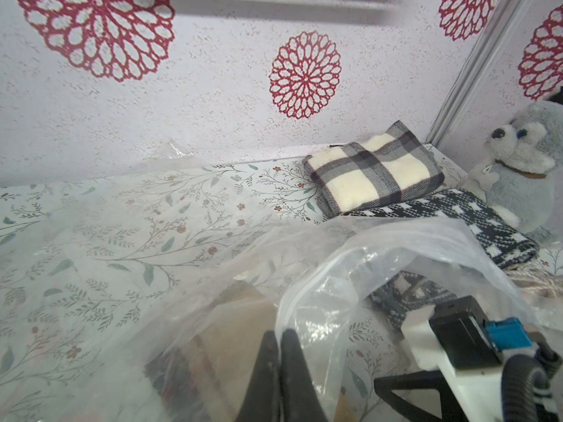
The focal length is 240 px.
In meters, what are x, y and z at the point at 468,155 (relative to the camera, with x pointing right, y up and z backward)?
(0.526, 0.145, -0.651)

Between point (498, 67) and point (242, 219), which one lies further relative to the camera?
point (498, 67)

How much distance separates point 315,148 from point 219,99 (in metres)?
0.27

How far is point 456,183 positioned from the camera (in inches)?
22.54

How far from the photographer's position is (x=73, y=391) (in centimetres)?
26.1

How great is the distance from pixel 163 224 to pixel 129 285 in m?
0.11

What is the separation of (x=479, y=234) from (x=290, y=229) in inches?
12.29

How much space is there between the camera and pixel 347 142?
0.67m

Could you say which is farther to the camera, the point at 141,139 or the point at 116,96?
the point at 141,139

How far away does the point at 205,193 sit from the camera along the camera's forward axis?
1.595 ft

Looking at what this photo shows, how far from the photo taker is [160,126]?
49.7 cm

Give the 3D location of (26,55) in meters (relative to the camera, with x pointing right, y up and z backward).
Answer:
(-0.398, 0.230, -0.375)

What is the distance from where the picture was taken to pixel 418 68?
1.875 ft

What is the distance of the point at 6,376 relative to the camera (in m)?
0.27

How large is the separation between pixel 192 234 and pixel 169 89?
0.27 meters

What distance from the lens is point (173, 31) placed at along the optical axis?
1.333 feet

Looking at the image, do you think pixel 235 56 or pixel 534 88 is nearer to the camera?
pixel 235 56
